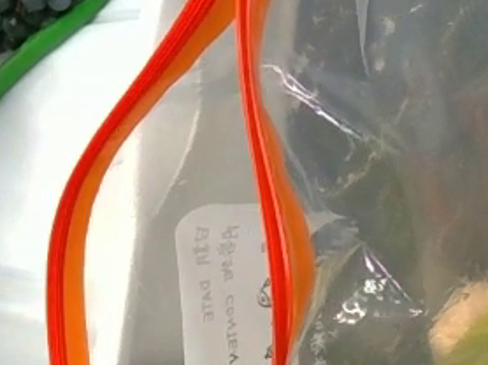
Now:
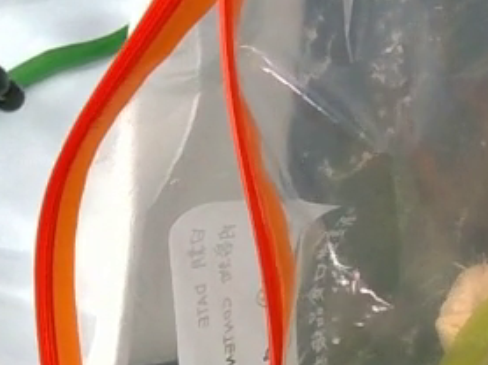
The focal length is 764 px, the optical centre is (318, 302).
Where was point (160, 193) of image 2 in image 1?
[161, 206]
